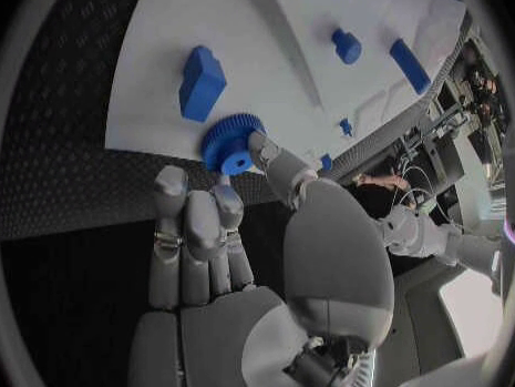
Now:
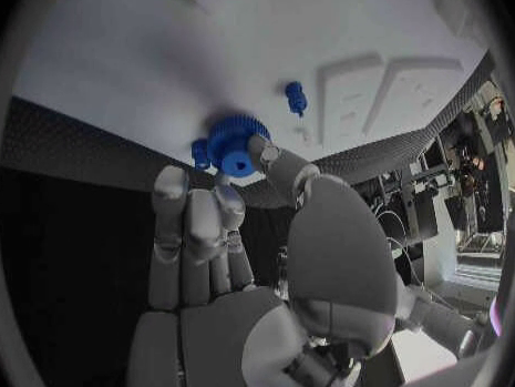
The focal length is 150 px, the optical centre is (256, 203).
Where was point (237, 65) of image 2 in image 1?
[322, 122]
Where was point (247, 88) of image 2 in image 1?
[323, 129]
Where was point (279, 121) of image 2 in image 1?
[334, 137]
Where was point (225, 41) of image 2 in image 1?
[321, 115]
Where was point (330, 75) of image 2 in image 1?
[361, 111]
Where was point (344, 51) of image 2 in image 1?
[368, 98]
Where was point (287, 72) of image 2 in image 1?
[342, 116]
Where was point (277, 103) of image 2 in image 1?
[334, 130]
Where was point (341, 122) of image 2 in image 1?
[366, 124]
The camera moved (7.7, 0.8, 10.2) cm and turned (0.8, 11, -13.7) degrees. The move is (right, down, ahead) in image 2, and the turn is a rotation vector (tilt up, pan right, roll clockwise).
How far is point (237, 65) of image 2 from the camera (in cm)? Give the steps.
Same point in image 1: (322, 122)
Lens distortion: too large to triangulate
Depth by eye: about 7.7 cm
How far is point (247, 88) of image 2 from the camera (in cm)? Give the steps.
Same point in image 1: (323, 129)
Lens distortion: too large to triangulate
Depth by eye: about 9.4 cm
